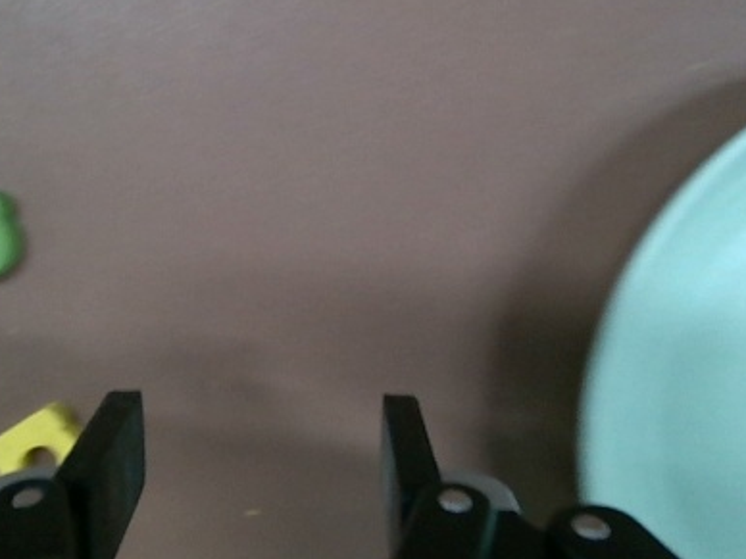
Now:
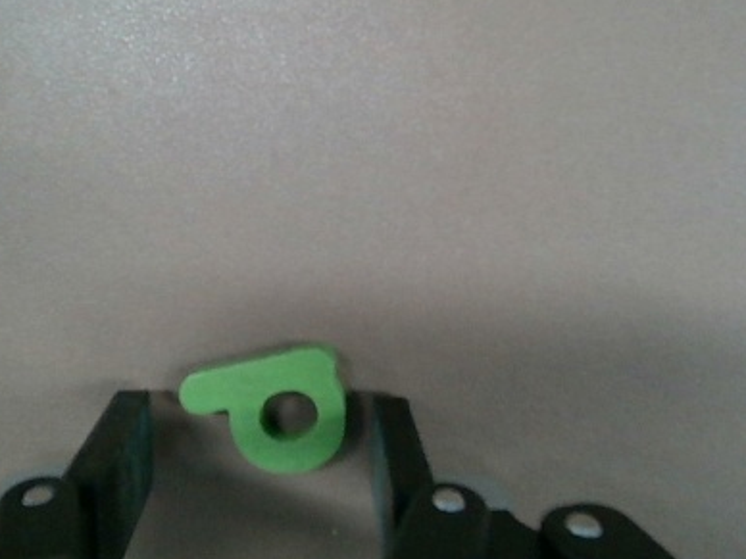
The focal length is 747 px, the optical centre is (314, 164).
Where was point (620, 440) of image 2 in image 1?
[218, 261]
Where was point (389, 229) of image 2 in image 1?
[50, 106]
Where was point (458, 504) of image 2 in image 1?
on the gripper
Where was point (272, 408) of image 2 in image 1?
out of view
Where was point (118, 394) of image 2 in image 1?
on the gripper
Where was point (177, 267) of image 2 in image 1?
out of view
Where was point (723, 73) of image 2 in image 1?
out of view
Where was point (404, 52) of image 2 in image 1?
out of view
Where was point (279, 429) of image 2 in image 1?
out of view
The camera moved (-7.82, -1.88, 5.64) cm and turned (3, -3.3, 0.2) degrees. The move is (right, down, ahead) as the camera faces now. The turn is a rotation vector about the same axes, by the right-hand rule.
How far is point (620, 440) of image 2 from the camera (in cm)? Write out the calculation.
Match in image 1: (218, 261)
Lens distortion: small
With the camera's turn undone = (218, 261) rotated by (-3, 3.3, -0.2) degrees = (261, 301)
Disparity in x = 261 - 620 = -359 px
Pixels from centre = 261 - 314 = -53 px
Depth = (focal length × move right - pixels from centre × move ahead) / disparity = (747 × (-7.82) - (-53) × 5.64) / (-359) = (-5841.54 - (-298.92)) / (-359) = -5542.62 / (-359) = 15.4 cm
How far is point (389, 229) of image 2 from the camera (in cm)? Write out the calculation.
Match in image 1: (50, 106)
Lens distortion: small
With the camera's turn undone = (50, 106) rotated by (-3, 3.3, -0.2) degrees = (98, 147)
Disparity in x = 98 - 389 = -291 px
Pixels from centre = 98 - 314 = -216 px
Depth = (focal length × move right - pixels from centre × move ahead) / disparity = (747 × (-7.82) - (-216) × 5.64) / (-291) = (-5841.54 - (-1218.24)) / (-291) = -4623.3 / (-291) = 15.9 cm
